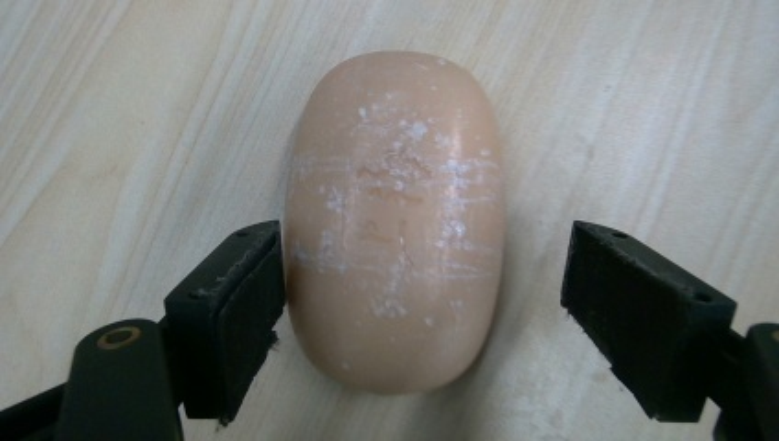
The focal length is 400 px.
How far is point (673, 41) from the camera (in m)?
0.12
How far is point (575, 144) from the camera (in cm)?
12.4
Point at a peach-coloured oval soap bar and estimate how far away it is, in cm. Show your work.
Position in the image: (394, 215)
Edge pixels: (394, 52), (394, 392)
Apparent size = 392 − 52 = 340 px
Physical size ≈ 8.9 cm
Depth = focal length × physical size / apparent size = 400 × 8.9 / 340 = 10.5 cm
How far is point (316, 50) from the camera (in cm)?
12.9
